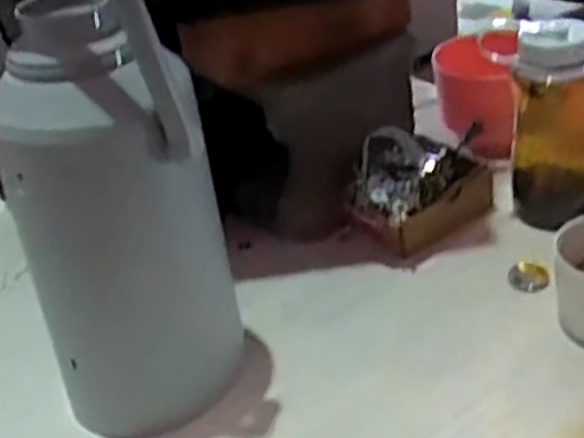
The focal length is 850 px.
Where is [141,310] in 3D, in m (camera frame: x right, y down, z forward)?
(-0.118, 0.071, 0.671)

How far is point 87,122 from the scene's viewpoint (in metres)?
0.59

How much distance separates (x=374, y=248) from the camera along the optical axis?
93.4 cm

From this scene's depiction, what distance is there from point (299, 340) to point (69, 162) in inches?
11.48

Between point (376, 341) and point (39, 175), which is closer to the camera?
point (39, 175)

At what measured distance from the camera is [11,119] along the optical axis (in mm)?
594

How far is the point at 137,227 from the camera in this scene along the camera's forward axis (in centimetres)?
63.6

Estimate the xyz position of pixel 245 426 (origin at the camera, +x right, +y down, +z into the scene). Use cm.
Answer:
(-3.9, 17.2, 71.9)

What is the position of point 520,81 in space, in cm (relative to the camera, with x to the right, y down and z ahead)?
(22.0, -13.3, 82.1)

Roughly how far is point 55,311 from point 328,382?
240 mm

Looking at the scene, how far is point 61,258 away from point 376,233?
38.3 cm

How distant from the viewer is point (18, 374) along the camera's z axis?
94.0cm

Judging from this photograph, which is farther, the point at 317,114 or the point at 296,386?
the point at 317,114

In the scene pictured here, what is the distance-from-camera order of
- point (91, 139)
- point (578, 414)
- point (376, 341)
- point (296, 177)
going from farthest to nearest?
point (296, 177)
point (376, 341)
point (578, 414)
point (91, 139)

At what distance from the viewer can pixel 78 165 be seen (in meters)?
0.60

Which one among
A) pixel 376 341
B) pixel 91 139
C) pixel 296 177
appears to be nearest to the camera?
pixel 91 139

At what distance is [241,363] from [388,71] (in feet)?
1.23

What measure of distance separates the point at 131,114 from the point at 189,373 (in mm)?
235

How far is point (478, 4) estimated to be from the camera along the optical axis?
1839 millimetres

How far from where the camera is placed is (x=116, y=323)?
0.68 meters

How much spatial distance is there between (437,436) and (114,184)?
320 millimetres

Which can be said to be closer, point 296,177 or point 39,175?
point 39,175

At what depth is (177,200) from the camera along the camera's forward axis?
2.104 feet
